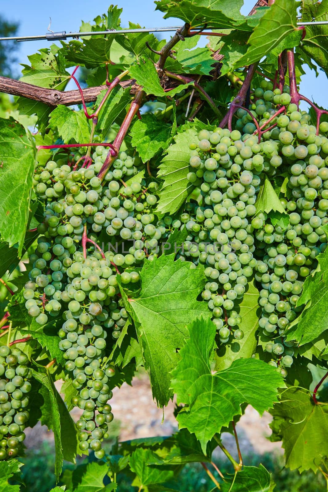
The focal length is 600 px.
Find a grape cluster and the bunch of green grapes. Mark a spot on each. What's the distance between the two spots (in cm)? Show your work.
Grape cluster: pixel (90, 271), depth ≈ 52.0 cm
Bunch of green grapes: pixel (222, 225), depth ≈ 52.7 cm
Gap across the image ≈ 12.1 cm
Depth gap = 52.7 − 52.0 = 0.7 cm
Total distance = √(gap across the image² + depth gap²) = √(12.1² + 0.7²) = 12.1 cm
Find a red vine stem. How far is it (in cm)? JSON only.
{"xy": [121, 133], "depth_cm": 56.7}
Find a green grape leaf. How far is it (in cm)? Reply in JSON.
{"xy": [165, 316], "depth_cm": 54.3}
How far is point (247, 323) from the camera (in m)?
0.567
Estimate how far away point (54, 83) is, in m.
0.656
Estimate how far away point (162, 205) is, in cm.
55.4
